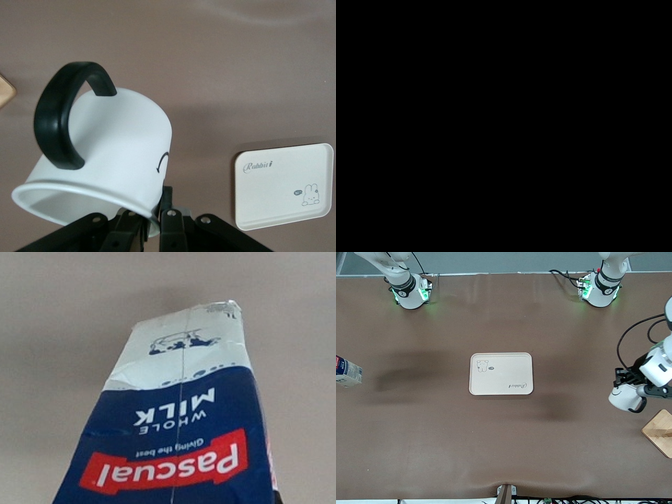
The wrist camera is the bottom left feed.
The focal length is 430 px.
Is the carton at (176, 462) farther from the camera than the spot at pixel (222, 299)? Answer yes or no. No.
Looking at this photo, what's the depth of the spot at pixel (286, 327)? About 42.8 cm.
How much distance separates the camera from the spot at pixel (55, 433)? About 52.4 cm.
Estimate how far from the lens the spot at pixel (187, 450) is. About 13.8 cm.
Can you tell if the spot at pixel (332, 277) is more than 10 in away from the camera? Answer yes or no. Yes.
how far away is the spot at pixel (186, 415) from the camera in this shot About 15.8 cm.
